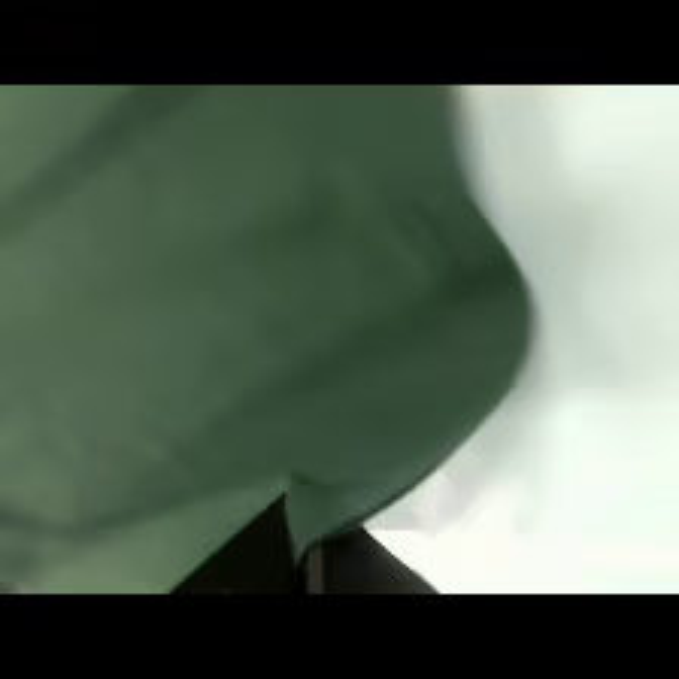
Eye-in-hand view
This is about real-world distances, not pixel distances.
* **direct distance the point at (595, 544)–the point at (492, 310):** 2.8 inches
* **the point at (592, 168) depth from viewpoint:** 6.2 inches
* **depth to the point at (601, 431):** 7.1 inches
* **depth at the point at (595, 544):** 7.6 inches
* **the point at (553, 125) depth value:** 6.2 inches
